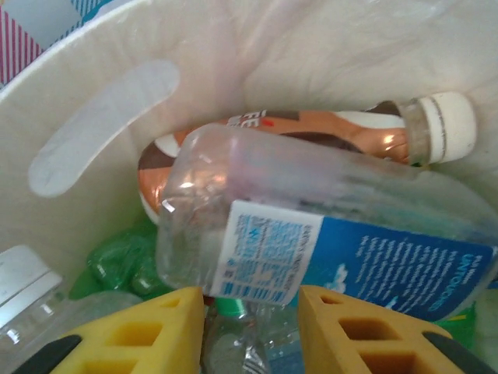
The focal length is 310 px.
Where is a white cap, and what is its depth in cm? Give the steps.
Pixel: (450, 114)
Endpoints: (444, 93), (456, 159)
Span in the image = √((456 - 444)² + (159 - 93)²) = 67 px
Actual span ≈ 2.9 cm
Depth = focal length × actual span / span in the image = 310 × 2.9 / 67 = 13.4 cm
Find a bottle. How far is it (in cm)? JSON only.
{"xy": [431, 128], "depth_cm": 12.7}
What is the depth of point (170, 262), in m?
0.107
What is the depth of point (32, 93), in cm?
11.9
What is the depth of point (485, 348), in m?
0.166
